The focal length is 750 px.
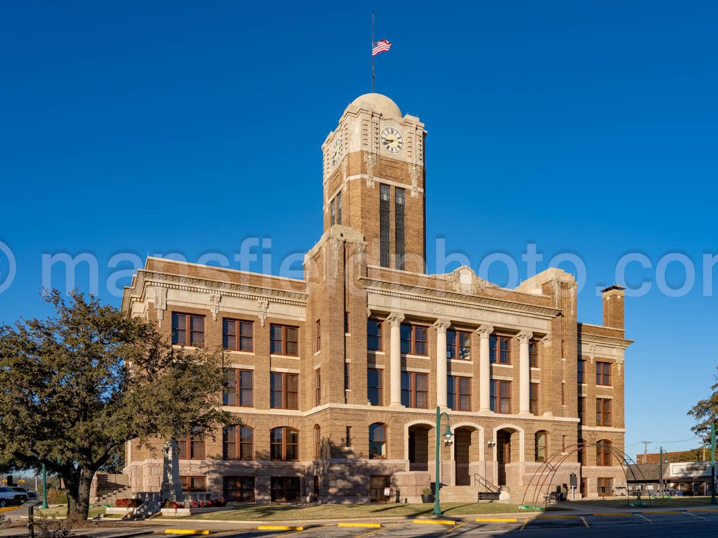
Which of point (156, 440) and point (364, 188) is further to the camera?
point (364, 188)

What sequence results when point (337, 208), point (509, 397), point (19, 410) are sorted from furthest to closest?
1. point (337, 208)
2. point (509, 397)
3. point (19, 410)

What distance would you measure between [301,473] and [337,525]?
18.5m

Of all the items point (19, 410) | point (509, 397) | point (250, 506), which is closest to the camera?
point (19, 410)

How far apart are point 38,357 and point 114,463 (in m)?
50.0

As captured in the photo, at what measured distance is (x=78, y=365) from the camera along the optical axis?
33.1m

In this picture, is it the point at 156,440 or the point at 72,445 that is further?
the point at 156,440

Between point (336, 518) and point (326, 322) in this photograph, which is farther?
point (326, 322)

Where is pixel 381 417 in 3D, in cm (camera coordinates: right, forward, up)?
(148, 4975, -991)

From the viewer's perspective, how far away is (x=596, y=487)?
6080cm

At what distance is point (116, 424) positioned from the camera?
3224 cm

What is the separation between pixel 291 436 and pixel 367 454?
5860mm

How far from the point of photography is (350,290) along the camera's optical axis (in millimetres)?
50376

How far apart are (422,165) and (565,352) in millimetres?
20509

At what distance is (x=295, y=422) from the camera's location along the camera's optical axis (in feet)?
168

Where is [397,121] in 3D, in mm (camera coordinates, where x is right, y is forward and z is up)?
(3418, 66617, 13158)

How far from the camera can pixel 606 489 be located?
6208cm

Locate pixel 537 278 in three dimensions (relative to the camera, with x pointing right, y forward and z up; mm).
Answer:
(14659, 61217, -797)

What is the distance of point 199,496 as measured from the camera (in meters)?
46.3

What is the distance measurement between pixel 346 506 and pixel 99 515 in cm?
1366

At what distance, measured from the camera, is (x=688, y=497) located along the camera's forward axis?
5757 centimetres

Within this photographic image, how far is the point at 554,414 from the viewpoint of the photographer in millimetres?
57123

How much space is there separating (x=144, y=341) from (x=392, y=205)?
3212cm
